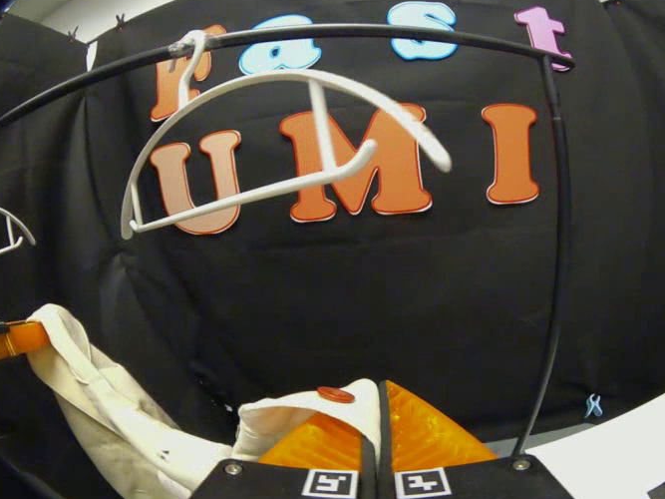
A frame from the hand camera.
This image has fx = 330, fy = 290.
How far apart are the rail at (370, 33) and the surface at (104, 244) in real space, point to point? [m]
Somewhere around 1.075 metres.
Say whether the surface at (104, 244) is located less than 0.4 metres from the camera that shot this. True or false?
False
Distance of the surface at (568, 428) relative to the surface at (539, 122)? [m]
Looks like 1.515 metres.
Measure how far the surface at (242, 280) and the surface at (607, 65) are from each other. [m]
Best guess: 1.475 metres.
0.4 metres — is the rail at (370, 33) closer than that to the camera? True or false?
True
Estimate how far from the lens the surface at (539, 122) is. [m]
Its depth is about 0.677 metres.
